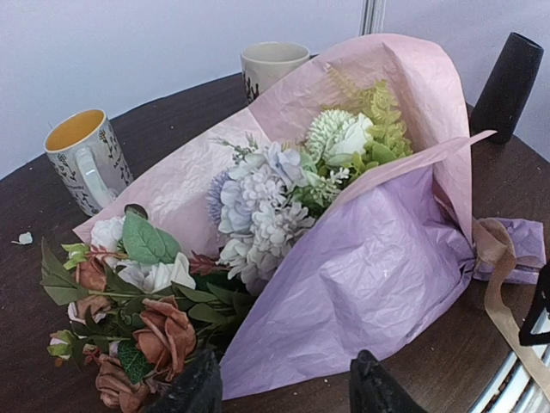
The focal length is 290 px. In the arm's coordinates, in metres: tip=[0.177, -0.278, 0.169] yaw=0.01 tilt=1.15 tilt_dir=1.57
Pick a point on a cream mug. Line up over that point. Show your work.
Cream mug: at (82, 148)
Going straight down, the gripper lands at: (279, 400)
Error right in the image ~ -0.216 m
Error up in the image ~ 0.199 m
Image right, in the arm's axes = (cos(yaw), sin(yaw)) = (cos(0.01), sin(0.01)) = (1.000, 0.010)
Image up, in the arm's axes = (-sin(yaw), cos(yaw)) = (-0.010, 1.000)
Move = error right * image right + error up * image up = -0.216 * (1.000, 0.010) + 0.199 * (-0.010, 1.000) = (-0.218, 0.197) m
Goal = tip + move = (0.177, -0.278) + (-0.218, 0.197) = (-0.041, -0.081) m
Distance to move = sqrt((-0.218)**2 + 0.197**2) = 0.294 m
Lined up already (within 0.02 m)? 0.294 >= 0.02, so no
